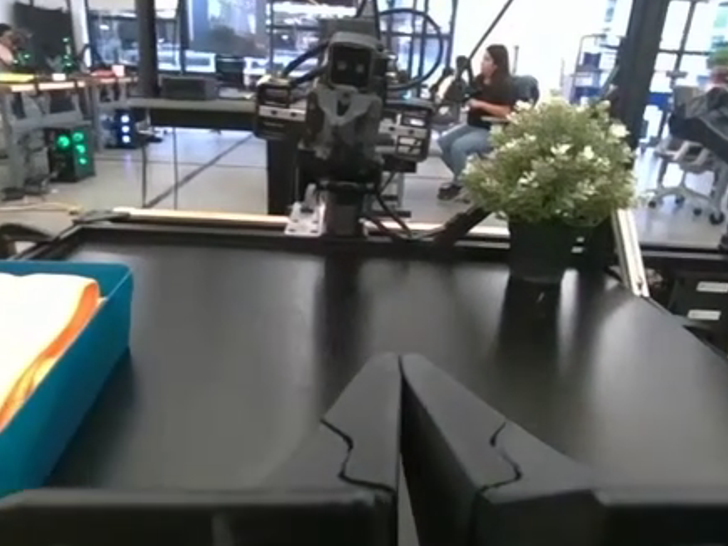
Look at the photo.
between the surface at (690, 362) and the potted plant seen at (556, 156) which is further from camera The potted plant seen at (556, 156).
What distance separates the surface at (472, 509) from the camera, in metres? ~0.062 metres.
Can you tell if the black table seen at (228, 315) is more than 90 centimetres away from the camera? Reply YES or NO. NO.
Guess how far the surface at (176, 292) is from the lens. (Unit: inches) ~22.6 inches.
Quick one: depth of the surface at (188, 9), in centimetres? ~125.7 centimetres.
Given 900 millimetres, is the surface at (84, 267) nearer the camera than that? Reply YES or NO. YES.
